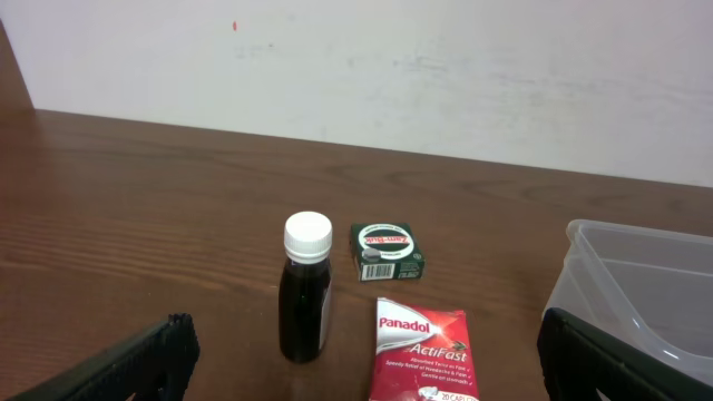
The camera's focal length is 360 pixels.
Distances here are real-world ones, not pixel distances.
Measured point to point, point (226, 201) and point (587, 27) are 537 millimetres apart.
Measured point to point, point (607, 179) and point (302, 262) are 597 millimetres apart.
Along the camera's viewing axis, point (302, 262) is 223 millimetres out.
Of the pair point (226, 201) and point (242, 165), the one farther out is point (242, 165).
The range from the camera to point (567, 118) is 564 millimetres.
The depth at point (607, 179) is 604 millimetres.
